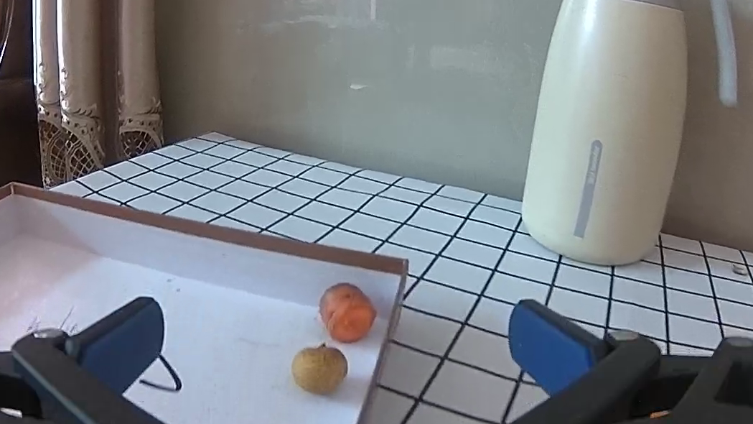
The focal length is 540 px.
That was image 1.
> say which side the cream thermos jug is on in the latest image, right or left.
right
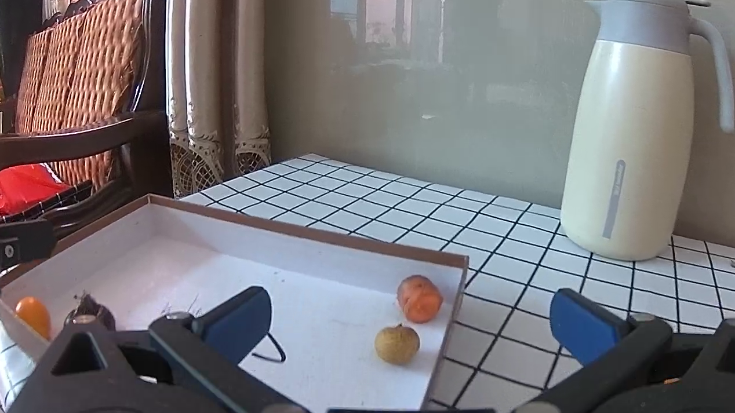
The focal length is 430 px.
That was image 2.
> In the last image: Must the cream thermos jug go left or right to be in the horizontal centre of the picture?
left
